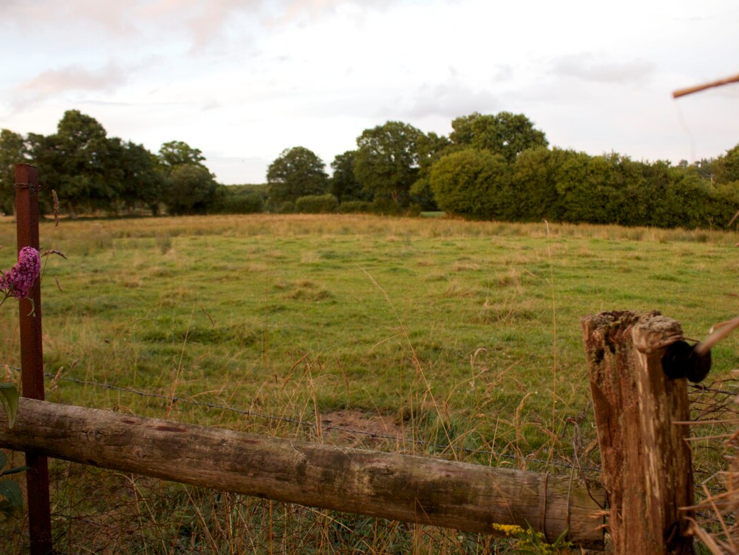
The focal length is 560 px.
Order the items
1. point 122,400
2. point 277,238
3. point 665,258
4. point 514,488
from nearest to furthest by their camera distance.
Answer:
point 514,488 < point 122,400 < point 665,258 < point 277,238

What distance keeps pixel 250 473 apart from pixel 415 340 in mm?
5276

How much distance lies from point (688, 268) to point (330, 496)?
1334cm

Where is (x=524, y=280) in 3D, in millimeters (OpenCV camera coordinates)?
(3122, 63, 11181)

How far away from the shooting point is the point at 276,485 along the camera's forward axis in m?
1.98

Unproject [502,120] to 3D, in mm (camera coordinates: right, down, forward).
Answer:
(12998, -15362, 54460)

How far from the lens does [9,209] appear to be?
170ft

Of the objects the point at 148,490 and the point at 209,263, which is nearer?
the point at 148,490

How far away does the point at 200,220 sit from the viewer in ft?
141

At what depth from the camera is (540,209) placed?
39825 mm

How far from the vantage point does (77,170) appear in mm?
53611

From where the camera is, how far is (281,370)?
619cm

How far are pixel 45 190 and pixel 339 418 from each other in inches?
2191

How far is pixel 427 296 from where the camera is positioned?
10.1 metres

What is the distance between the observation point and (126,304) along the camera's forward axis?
396 inches

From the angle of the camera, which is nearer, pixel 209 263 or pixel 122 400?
pixel 122 400

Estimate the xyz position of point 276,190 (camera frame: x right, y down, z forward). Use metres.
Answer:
(-13.26, -12.32, 79.20)

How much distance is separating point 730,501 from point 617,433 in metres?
0.41

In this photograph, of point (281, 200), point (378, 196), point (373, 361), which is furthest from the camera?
point (281, 200)

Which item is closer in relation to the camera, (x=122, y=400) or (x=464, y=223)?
(x=122, y=400)

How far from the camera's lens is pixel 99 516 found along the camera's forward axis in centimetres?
330

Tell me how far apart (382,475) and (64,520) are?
2175mm

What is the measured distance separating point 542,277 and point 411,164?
2124 inches
